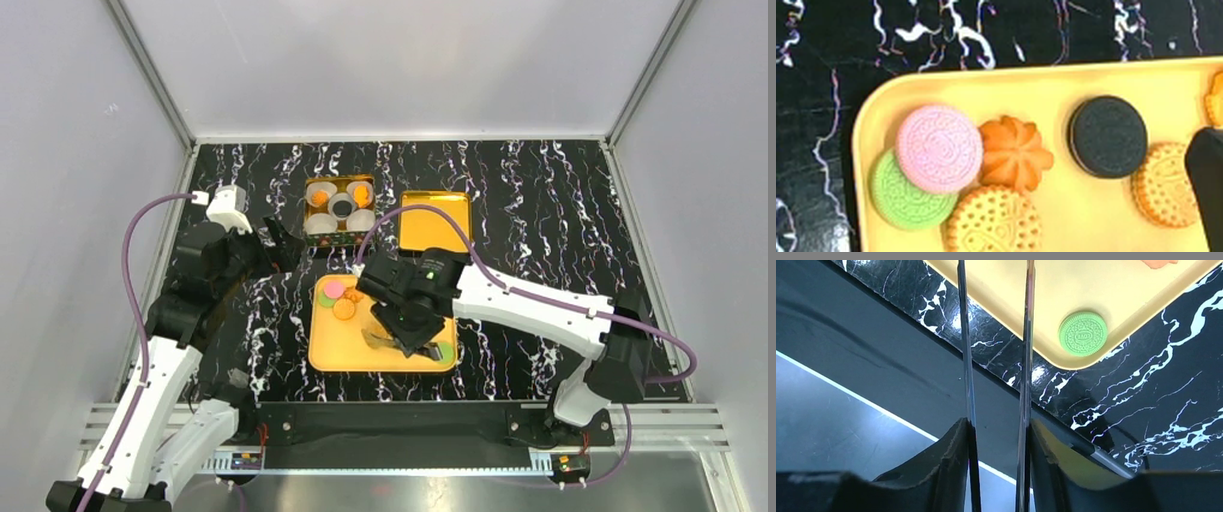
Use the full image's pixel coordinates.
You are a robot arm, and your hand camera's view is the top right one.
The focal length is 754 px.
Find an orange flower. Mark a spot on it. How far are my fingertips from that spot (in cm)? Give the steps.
Where the fingertips would meet: pixel (977, 145), depth ≈ 14.9 cm
Orange flower: pixel (1019, 154), depth ≈ 38.8 cm
Ahead = object depth - fingertip depth = 38.8 - 14.9 = 23.9 cm
Right of the fingertips ≈ 1.9 cm
Down from the fingertips ≈ 3.6 cm
Straight-line distance = sqrt(ahead^2 + right^2 + down^2) = sqrt(23.9^2 + 1.9^2 + 3.6^2) = 24.2 cm
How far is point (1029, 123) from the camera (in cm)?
40.0
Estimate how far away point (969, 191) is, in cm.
38.4
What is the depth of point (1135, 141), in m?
0.415
